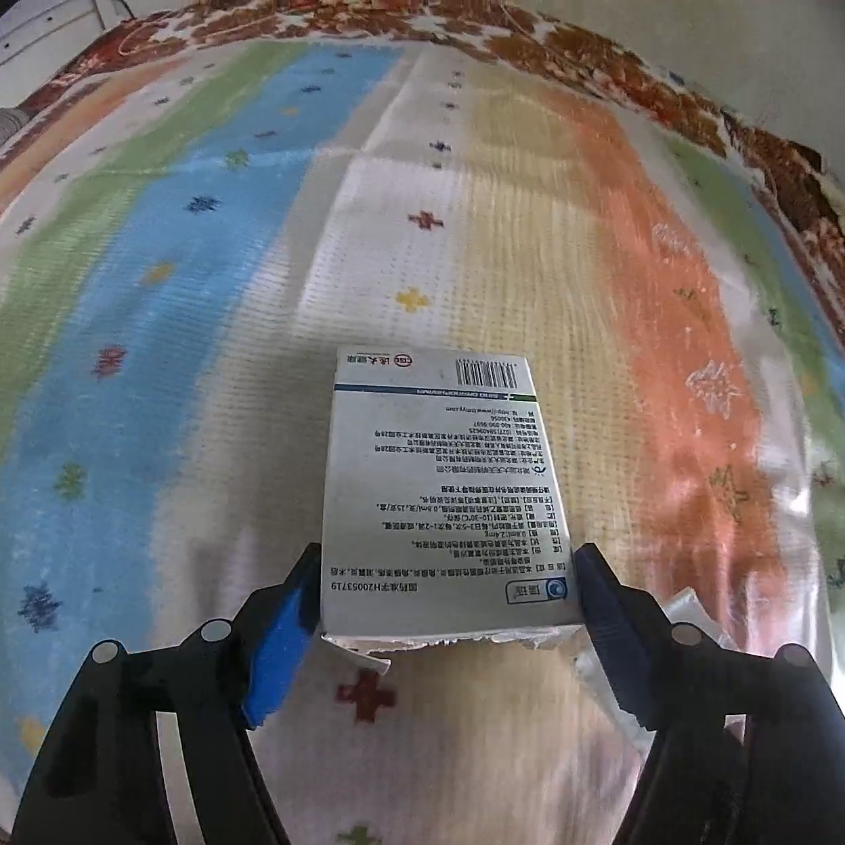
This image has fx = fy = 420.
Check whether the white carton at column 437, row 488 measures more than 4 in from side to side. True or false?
false
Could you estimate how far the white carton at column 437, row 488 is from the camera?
It's roughly 115 mm from the lens.
